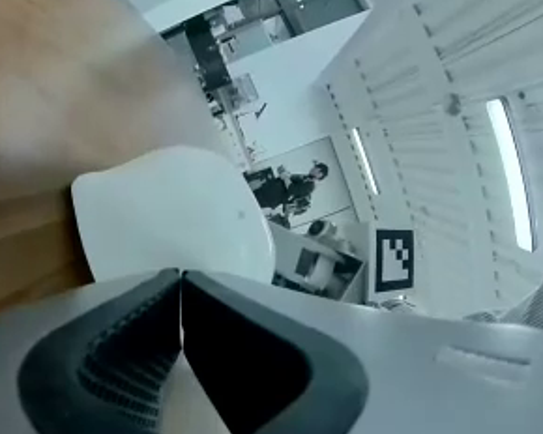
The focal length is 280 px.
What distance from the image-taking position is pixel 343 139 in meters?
5.81

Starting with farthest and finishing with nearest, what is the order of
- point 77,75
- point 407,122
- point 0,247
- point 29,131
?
point 407,122
point 77,75
point 29,131
point 0,247

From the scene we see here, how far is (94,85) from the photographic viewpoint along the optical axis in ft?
0.53

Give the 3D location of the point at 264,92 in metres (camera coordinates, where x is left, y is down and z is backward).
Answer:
(0.047, -2.658, -5.784)

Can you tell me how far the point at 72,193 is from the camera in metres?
0.12

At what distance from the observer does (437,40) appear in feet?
7.68

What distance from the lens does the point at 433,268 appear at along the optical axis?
171.70 inches

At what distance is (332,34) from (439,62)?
12.692 ft

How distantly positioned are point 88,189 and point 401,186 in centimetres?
486.0

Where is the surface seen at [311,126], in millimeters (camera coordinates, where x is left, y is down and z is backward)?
(-894, -1842, -5826)

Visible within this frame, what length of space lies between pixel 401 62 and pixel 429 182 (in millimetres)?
1529

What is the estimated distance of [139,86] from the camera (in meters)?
0.26

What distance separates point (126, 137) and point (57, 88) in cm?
8.1

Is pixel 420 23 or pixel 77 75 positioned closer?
pixel 77 75

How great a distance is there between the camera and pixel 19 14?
0.282 ft

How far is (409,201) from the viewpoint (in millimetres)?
4432

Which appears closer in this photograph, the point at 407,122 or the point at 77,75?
the point at 77,75

